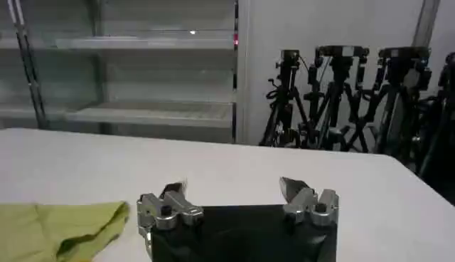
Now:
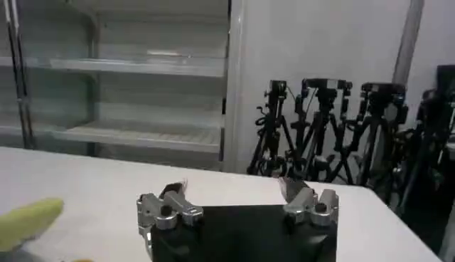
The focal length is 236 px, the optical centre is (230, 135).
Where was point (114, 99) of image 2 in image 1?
[122, 78]
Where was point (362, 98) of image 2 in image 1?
[380, 65]
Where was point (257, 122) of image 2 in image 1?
[269, 95]
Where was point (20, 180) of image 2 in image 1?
[39, 160]
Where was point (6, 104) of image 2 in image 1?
[17, 88]
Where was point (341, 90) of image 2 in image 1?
[357, 58]
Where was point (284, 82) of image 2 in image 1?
[297, 51]
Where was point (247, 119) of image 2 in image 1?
[258, 92]
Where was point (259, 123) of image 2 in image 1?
[271, 96]
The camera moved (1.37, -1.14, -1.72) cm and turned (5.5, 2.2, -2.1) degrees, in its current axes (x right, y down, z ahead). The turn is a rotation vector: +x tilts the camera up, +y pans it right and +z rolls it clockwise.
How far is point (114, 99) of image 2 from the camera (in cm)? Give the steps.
In image 1: (122, 78)
Lens distortion: small
Corrected for the turn = (122, 78) rotated by (-5.5, -2.2, 2.1) degrees = (115, 97)
Parallax in y = 97 - 99 = -2 px, too small to triangulate
Depth ≈ 153.6 cm
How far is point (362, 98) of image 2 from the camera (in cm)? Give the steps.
In image 1: (380, 65)
Lens distortion: small
Corrected for the turn = (380, 65) rotated by (-5.5, -2.2, 2.1) degrees = (366, 95)
Parallax in x = 366 - 362 = 4 px, too small to triangulate
Depth ≈ 136.3 cm
